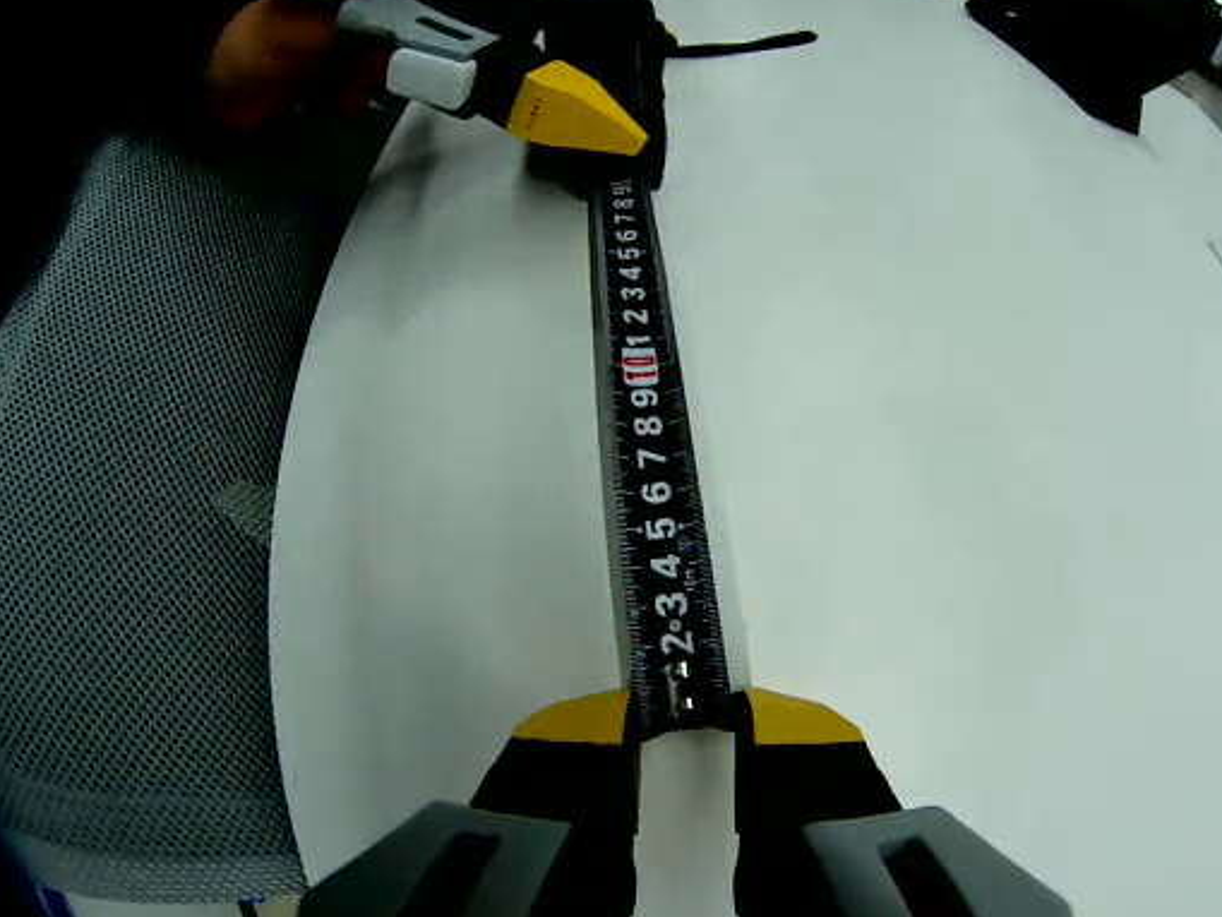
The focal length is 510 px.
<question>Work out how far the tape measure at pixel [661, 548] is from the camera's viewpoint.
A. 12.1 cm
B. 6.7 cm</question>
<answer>A</answer>
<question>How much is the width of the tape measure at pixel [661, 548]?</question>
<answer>2.3 cm</answer>
